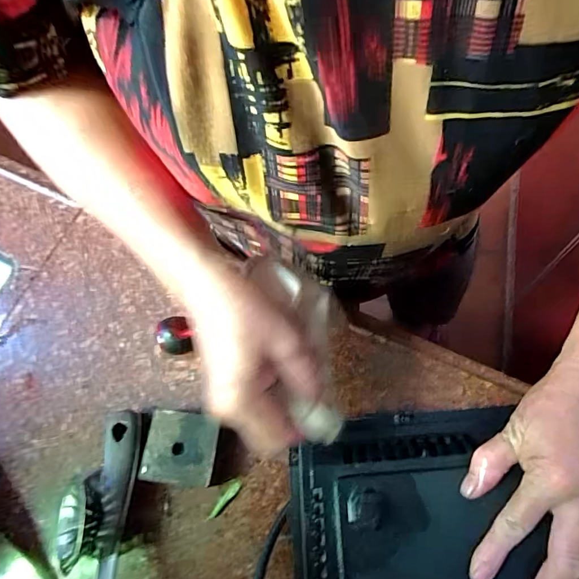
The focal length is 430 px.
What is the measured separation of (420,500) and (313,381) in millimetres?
107

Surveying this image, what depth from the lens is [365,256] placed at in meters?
0.335

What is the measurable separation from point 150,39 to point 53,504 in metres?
0.367

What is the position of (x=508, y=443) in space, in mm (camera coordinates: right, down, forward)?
(142, 100, 246)

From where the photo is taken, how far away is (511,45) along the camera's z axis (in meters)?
0.184

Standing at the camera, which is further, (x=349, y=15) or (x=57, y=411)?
(x=57, y=411)

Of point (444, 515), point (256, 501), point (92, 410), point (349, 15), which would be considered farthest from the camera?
point (92, 410)

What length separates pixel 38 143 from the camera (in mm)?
323

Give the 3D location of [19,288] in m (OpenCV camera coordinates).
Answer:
(-0.263, 0.006, 0.473)

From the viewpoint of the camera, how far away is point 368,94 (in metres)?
0.205

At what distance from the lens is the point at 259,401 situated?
246mm

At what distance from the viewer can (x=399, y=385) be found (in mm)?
370

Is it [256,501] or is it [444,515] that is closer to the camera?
[444,515]

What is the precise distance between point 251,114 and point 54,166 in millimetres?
170

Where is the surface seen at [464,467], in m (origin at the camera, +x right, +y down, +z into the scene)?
(0.119, 0.121, 0.260)

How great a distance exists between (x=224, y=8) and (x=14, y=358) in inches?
15.28

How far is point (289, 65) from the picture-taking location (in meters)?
0.206

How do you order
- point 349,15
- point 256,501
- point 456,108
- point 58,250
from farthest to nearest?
point 58,250 → point 256,501 → point 456,108 → point 349,15

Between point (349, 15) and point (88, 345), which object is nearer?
point (349, 15)

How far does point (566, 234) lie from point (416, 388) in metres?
0.807

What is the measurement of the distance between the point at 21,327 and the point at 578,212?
1031 mm

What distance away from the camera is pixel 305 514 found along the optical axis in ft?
1.050

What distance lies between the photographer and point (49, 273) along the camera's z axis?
0.475m
